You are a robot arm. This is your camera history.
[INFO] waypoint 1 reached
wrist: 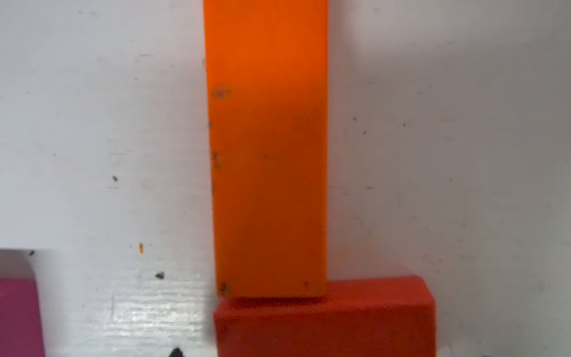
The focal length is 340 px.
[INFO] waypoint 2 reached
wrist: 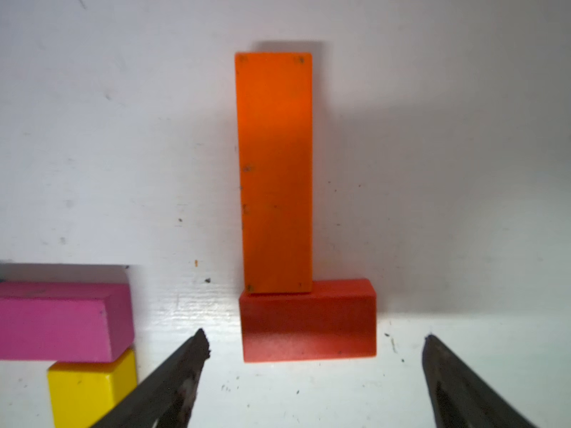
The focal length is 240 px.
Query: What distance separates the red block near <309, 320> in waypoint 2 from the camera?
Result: I'd estimate 106 mm.
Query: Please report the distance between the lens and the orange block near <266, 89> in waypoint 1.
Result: About 85 mm.
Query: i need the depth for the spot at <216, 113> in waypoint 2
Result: About 109 mm from the camera.
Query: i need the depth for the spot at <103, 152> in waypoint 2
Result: Estimated at 114 mm.
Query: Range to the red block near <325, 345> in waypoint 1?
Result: I'd say 92 mm.
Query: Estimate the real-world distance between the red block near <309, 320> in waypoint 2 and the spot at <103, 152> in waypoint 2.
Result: About 115 mm.
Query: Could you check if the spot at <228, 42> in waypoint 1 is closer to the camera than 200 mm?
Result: Yes.
